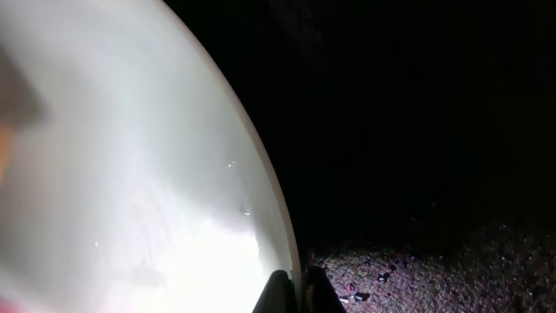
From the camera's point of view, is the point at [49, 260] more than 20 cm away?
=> No.
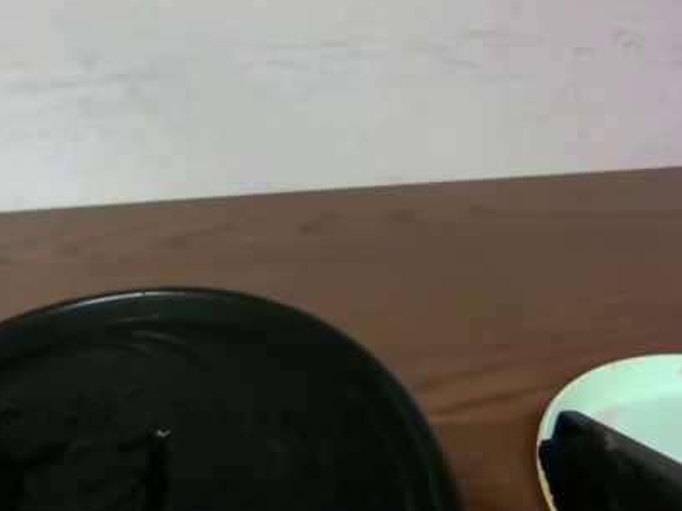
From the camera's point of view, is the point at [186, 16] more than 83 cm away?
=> No.
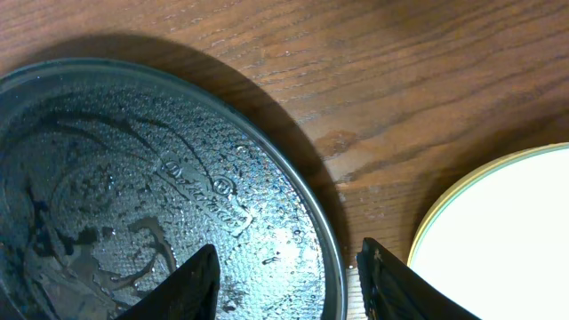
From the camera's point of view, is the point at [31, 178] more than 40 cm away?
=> No.
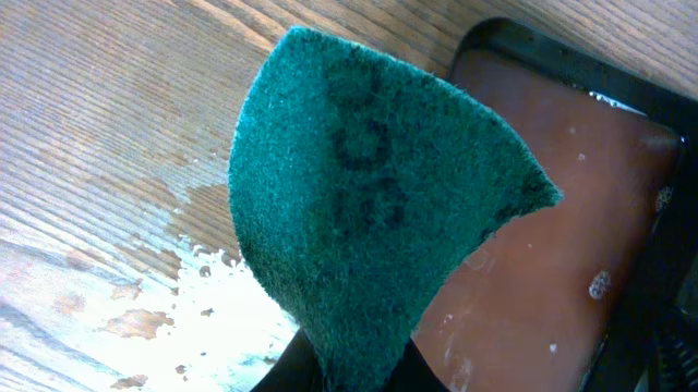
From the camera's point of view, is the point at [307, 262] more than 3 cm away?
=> Yes.
